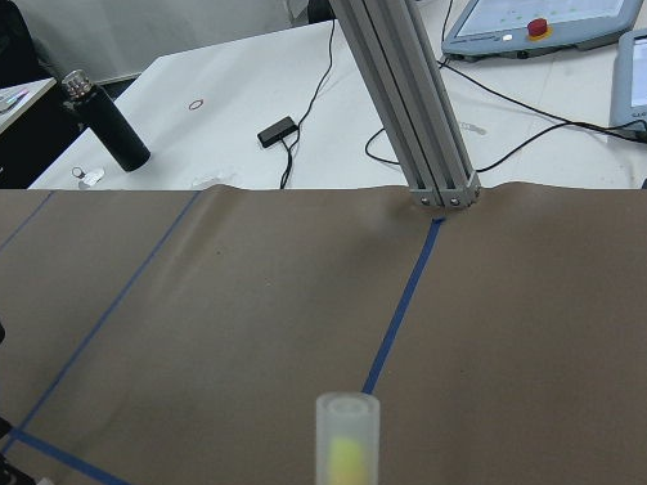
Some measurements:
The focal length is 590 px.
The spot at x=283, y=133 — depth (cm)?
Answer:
110.3
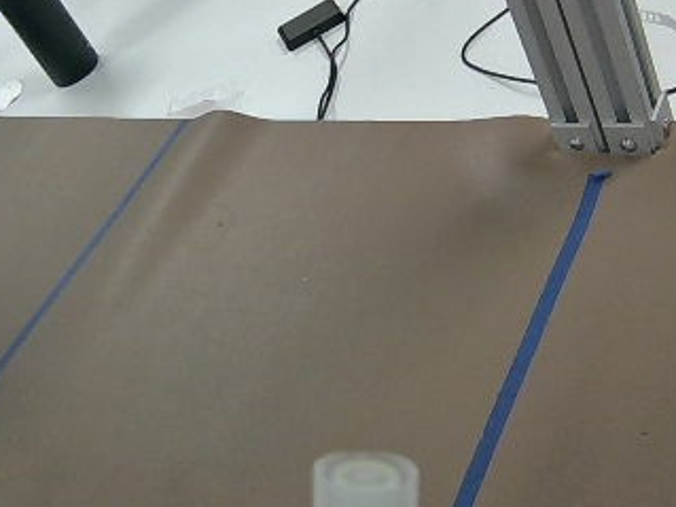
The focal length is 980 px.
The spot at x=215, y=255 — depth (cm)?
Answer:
72.1
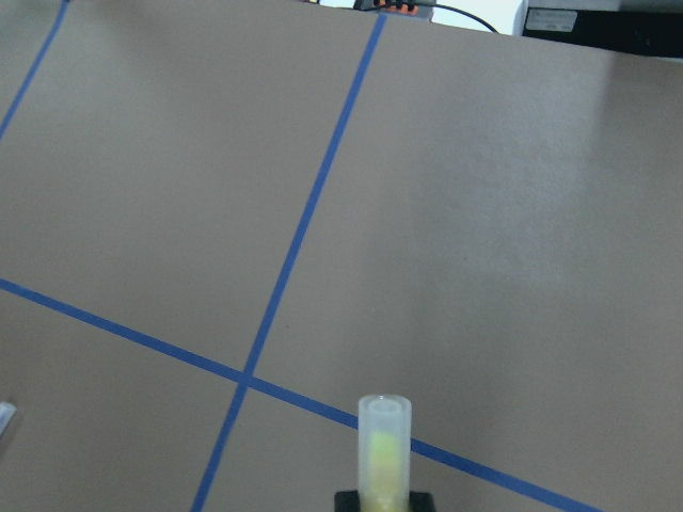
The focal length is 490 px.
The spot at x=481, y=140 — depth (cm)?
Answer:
47.1
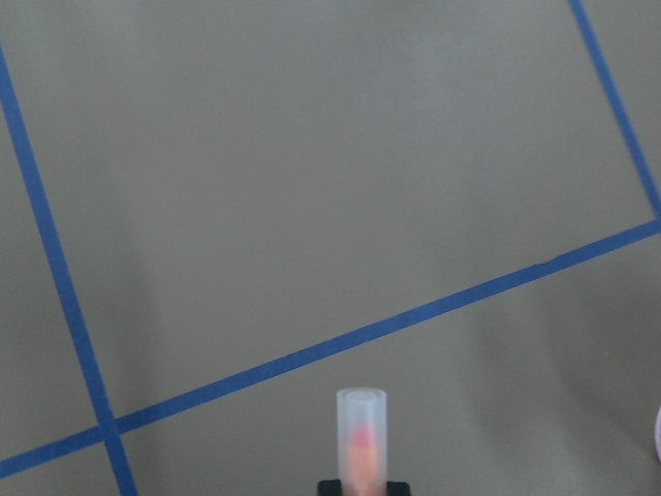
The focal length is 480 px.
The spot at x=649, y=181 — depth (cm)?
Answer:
34.8
